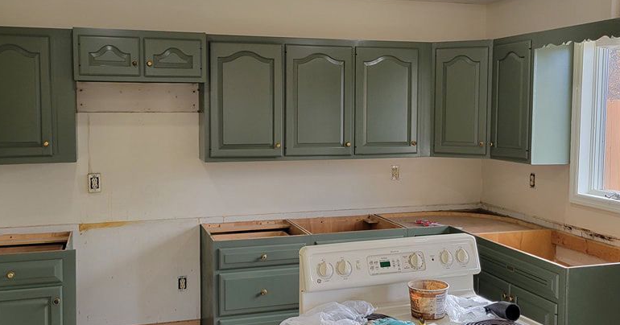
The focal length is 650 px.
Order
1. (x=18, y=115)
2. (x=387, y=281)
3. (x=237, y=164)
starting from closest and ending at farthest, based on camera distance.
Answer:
(x=387, y=281) < (x=18, y=115) < (x=237, y=164)

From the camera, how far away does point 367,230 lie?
175 inches

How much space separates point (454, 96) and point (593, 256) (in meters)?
1.34

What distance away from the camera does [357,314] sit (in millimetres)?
2409

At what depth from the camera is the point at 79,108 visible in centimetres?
409

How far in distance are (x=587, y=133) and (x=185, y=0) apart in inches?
105

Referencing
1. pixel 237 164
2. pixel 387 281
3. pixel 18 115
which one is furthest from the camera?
pixel 237 164

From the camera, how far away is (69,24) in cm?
406

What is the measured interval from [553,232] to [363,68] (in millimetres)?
1626

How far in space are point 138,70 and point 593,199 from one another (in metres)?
2.80

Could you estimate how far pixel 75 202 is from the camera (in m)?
4.16

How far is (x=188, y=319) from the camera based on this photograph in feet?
14.5

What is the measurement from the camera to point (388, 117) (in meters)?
4.35

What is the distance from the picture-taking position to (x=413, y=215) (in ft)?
15.5

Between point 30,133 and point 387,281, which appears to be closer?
point 387,281

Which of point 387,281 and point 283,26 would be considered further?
point 283,26

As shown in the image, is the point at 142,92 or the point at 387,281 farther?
the point at 142,92

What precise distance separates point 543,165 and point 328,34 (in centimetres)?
170

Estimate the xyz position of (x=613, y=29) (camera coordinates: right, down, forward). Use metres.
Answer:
(1.54, -0.67, 3.22)

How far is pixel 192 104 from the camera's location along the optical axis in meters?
4.31

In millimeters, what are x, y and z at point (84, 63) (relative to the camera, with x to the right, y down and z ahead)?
(-1291, -567, 3788)

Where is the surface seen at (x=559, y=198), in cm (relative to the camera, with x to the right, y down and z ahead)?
(160, 23, 411)

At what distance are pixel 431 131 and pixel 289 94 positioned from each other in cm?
103
